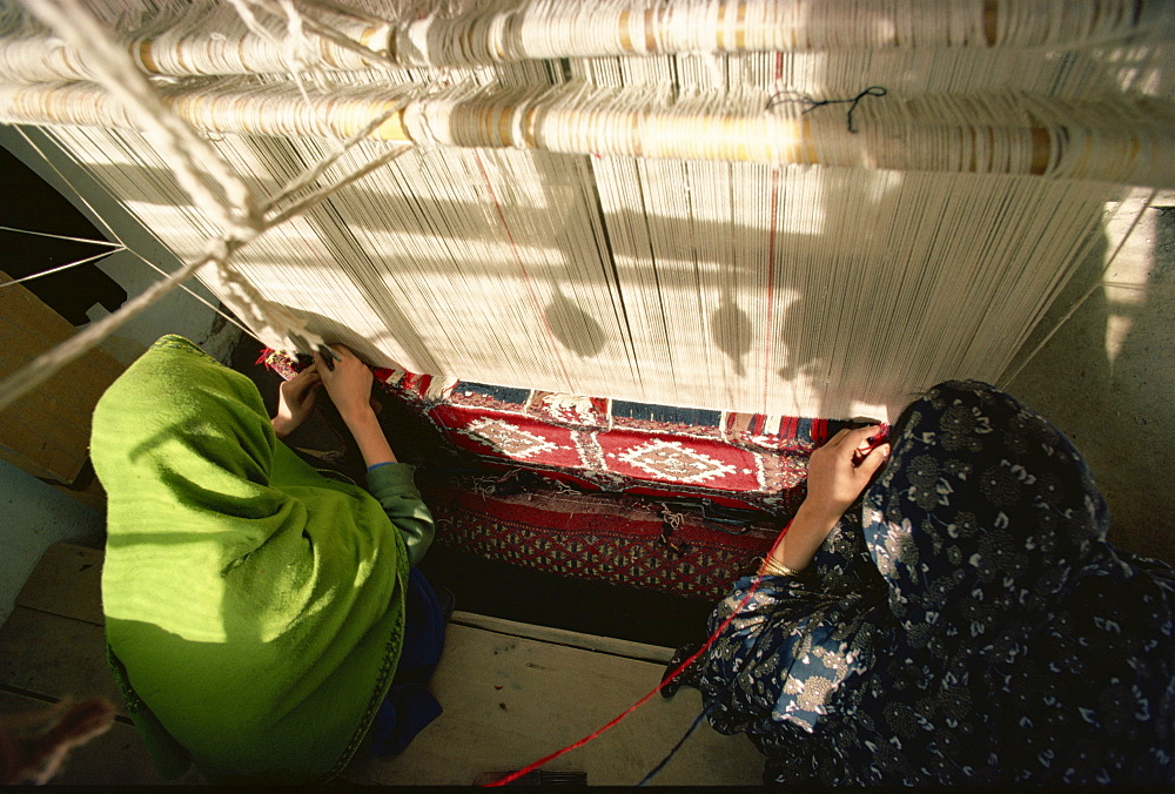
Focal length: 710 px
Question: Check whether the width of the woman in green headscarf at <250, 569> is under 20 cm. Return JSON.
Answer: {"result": false}

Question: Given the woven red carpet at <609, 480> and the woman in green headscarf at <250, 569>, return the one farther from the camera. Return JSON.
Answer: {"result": "woven red carpet"}

